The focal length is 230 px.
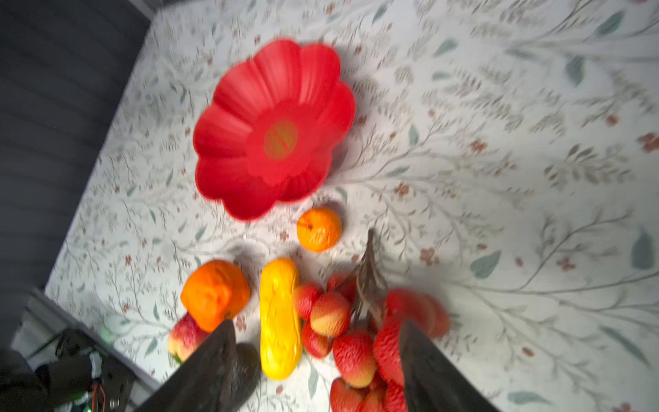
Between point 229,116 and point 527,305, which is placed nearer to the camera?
point 527,305

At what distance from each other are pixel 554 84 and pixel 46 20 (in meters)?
0.896

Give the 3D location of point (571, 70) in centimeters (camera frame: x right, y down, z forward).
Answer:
(26.0, -12.5, 23.7)

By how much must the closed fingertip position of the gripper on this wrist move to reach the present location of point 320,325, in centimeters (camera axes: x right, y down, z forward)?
(0.3, 5.1, 10.6)

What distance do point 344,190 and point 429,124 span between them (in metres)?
0.126

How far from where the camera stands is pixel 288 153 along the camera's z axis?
13.52 inches

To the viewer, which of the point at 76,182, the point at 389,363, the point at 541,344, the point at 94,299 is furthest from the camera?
the point at 76,182

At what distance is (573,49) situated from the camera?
241 mm

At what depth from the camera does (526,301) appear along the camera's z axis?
0.208 metres

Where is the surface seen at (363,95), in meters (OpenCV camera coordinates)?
(0.063, -0.138, 0.323)

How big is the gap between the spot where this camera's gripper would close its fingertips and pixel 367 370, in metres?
0.123

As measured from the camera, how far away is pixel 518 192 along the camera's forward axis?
0.230m

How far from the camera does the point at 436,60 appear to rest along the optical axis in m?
0.295

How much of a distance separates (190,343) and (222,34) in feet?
1.739

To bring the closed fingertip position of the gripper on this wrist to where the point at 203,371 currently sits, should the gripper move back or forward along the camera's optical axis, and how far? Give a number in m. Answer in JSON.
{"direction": "back", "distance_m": 0.030}

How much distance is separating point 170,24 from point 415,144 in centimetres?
66.6

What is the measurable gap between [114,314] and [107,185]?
267mm

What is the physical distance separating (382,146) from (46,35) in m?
0.743

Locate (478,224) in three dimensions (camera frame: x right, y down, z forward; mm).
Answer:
(164, 22, 236)

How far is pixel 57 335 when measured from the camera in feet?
1.395

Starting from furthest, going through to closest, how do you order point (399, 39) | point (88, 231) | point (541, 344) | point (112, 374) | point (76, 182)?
1. point (76, 182)
2. point (88, 231)
3. point (112, 374)
4. point (399, 39)
5. point (541, 344)

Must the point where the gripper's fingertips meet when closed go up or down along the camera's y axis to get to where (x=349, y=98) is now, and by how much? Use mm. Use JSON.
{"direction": "up", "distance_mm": 163}

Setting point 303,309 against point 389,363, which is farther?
point 303,309

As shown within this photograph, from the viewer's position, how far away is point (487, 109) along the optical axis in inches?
10.17

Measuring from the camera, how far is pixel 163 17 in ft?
1.968

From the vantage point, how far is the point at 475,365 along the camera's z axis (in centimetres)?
21.1

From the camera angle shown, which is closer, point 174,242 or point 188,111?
point 174,242
